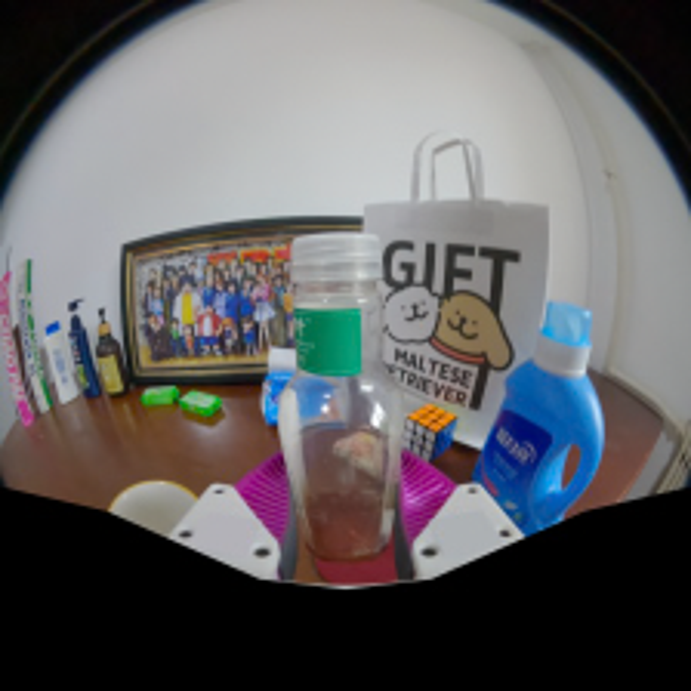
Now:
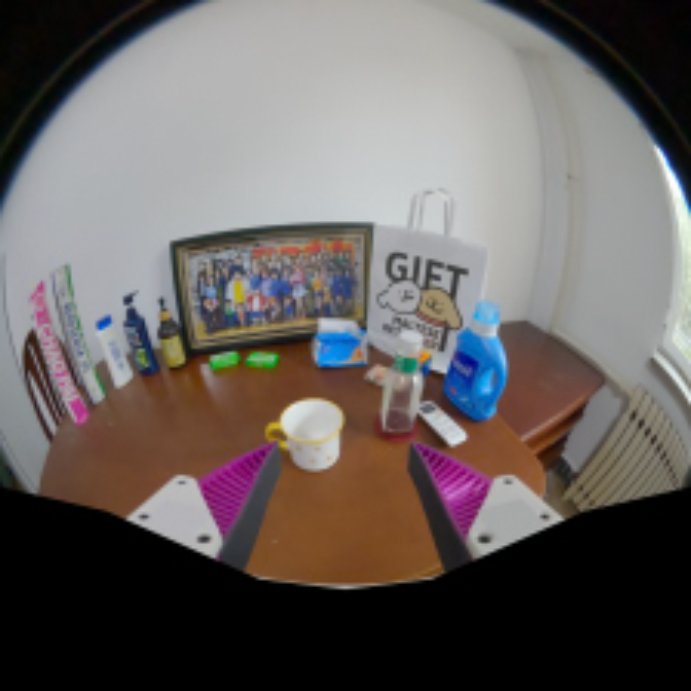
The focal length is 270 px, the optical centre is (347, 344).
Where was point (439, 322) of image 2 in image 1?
[471, 356]
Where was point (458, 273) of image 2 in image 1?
[500, 259]
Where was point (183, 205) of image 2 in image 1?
[145, 204]
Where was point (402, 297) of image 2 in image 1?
[408, 316]
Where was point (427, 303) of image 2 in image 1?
[449, 323]
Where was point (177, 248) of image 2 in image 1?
[127, 252]
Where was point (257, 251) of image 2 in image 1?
[214, 256]
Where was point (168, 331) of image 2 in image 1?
[105, 349]
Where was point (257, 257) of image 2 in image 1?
[213, 264]
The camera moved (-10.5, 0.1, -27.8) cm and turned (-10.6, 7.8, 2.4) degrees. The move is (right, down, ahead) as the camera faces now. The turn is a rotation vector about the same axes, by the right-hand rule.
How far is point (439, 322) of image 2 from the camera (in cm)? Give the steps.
Match in image 1: (471, 356)
Lens distortion: too large to triangulate
Estimated depth: about 62.1 cm
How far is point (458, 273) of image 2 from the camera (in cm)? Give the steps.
Match in image 1: (500, 259)
Lens distortion: too large to triangulate
Estimated depth: about 54.6 cm
